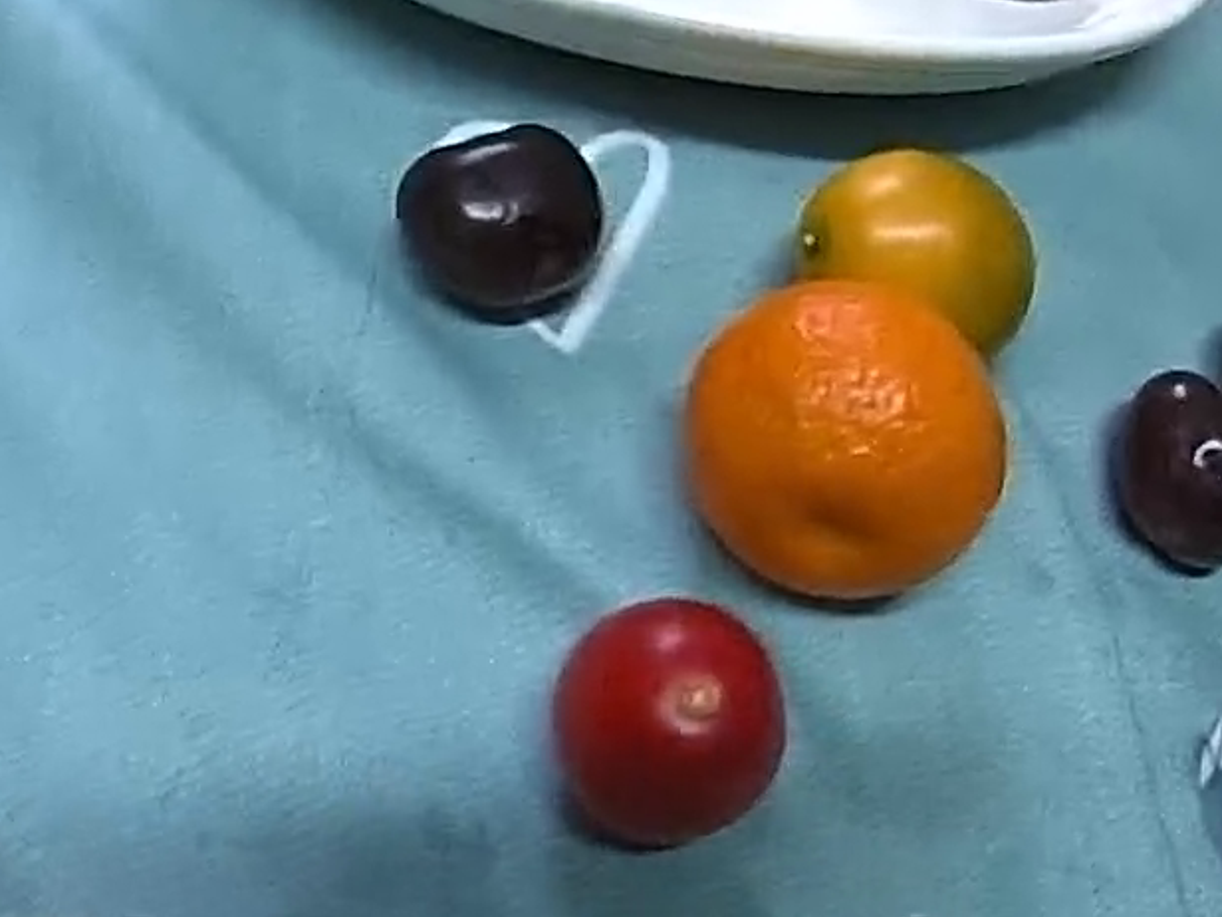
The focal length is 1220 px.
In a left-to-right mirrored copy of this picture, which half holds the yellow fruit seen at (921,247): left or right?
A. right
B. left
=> B. left
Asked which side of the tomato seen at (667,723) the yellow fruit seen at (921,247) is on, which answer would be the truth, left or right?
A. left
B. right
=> B. right
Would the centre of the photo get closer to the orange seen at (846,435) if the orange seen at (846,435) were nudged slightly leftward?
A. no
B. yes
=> B. yes
